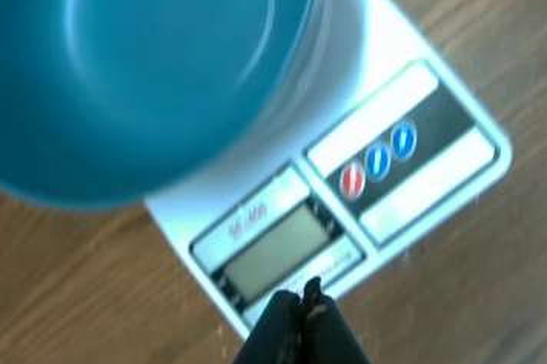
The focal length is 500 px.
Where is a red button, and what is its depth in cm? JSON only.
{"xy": [354, 171], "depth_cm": 22.2}
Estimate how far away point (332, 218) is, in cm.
22.5
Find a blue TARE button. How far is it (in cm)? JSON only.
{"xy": [404, 131], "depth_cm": 21.7}
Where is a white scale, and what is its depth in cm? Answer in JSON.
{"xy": [374, 148], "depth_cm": 22.0}
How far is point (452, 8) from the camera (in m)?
0.231
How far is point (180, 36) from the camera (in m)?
0.226
